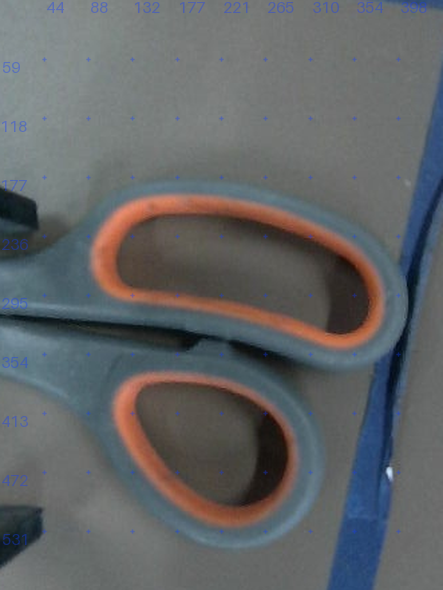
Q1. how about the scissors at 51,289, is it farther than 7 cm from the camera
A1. Yes

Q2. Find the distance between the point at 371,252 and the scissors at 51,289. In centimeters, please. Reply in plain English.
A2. The estimated distance from the scissors at 51,289 to the point at 371,252 is 7.2 cm.

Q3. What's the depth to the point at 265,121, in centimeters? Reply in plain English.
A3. In camera coordinates, the point at 265,121 has a depth of 14.4 cm.

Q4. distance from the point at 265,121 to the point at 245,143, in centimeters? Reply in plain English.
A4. The distance of the point at 265,121 from the point at 245,143 is about 0.7 cm.

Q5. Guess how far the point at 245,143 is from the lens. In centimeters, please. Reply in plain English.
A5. The depth of the point at 245,143 is 14.4 cm.

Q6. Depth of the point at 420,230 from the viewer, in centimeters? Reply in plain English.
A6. From the viewpoint of this photo, the point at 420,230 is 13.7 cm away.

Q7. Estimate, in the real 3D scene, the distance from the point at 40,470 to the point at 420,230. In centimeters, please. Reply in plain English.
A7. The distance separating the point at 40,470 and the point at 420,230 is roughly 10.6 cm.

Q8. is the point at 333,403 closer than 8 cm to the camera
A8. No

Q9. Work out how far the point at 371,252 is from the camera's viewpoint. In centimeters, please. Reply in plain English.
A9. From where the picture was taken, the point at 371,252 is about 13.4 cm away.

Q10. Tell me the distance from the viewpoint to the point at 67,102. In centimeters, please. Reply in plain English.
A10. The point at 67,102 sits 15.2 cm from the camera.

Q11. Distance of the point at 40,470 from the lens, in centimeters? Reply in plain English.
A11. In camera coordinates, the point at 40,470 has a depth of 15.1 cm.

